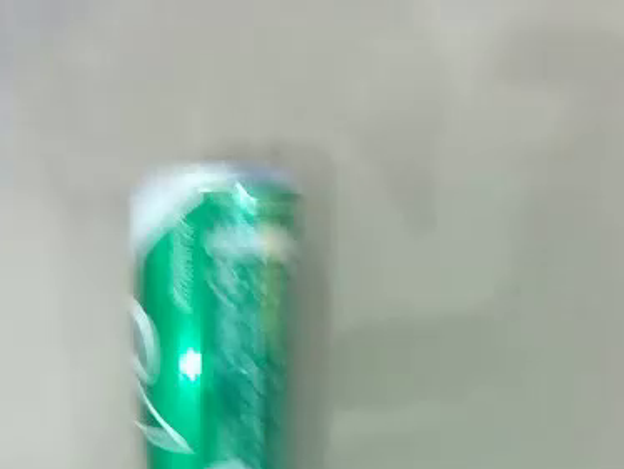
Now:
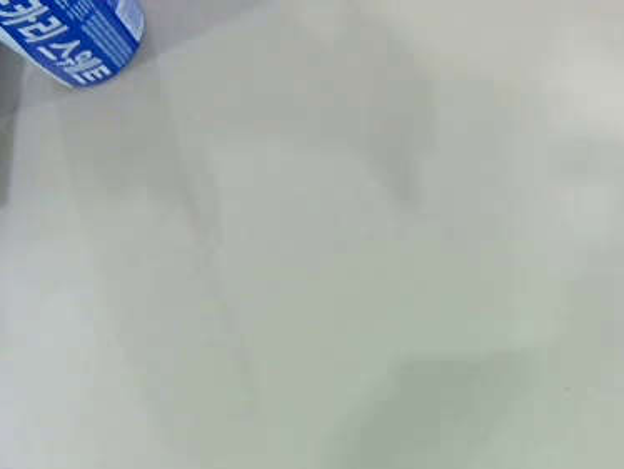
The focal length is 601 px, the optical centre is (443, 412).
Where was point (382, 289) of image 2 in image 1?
out of view
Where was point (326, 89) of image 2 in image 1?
out of view
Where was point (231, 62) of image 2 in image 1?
[582, 346]
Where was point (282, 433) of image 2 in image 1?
out of view
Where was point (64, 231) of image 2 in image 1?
out of view
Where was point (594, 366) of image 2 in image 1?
out of view
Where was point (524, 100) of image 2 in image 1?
out of view
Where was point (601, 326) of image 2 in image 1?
out of view
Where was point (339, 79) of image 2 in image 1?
out of view
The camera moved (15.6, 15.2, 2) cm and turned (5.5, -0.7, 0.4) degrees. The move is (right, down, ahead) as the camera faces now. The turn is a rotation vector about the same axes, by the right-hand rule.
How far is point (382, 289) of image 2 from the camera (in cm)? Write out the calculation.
Match in image 1: out of view, so can't triangulate
Estimated depth ≈ 26.5 cm
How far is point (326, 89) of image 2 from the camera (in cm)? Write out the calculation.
Match in image 1: out of view, so can't triangulate
Estimated depth ≈ 23.8 cm
